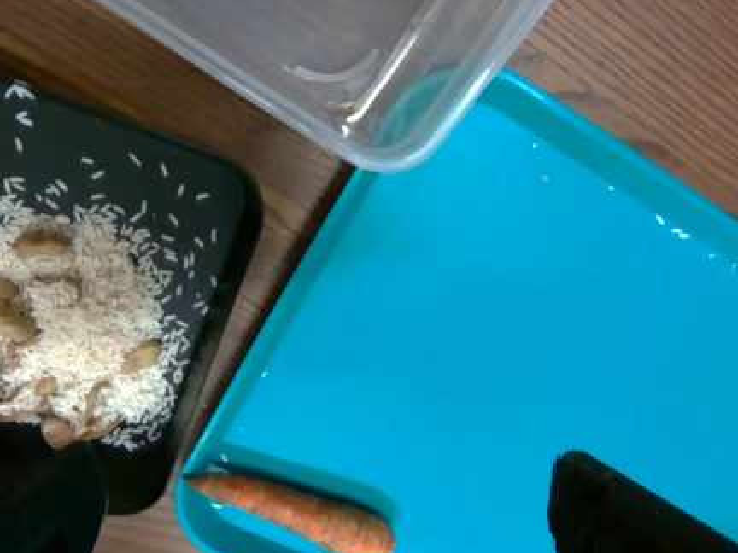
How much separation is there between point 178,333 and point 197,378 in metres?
0.027

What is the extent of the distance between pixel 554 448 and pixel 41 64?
1.119 ft

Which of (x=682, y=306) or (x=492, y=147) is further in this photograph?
(x=682, y=306)

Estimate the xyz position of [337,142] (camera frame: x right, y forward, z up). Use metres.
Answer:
(-0.010, 0.169, 0.041)

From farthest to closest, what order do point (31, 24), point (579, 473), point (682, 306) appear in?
point (682, 306)
point (31, 24)
point (579, 473)

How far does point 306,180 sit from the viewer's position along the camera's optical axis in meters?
0.273

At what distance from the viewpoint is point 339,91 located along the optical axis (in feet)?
0.847

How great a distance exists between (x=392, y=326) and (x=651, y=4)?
0.203m

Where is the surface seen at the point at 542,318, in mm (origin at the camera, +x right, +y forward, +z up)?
(95, 313, -23)

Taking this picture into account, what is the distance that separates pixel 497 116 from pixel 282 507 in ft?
0.768

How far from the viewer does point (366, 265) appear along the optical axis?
0.287m

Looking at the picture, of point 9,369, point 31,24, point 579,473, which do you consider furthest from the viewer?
point 9,369

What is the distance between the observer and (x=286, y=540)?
33.0 cm

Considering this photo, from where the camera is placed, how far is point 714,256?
12.52 inches

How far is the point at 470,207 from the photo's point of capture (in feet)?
0.944

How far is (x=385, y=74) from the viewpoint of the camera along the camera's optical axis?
257 millimetres

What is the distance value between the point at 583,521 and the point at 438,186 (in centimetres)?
21.1

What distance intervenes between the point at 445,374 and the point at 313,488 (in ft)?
0.336

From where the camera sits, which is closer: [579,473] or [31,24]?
[579,473]

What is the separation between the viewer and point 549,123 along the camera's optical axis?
0.897 ft

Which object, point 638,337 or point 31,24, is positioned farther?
point 638,337

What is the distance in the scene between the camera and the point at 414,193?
28.1 centimetres

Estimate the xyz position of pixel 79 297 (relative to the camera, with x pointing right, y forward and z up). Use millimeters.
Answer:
(-144, 265, -11)
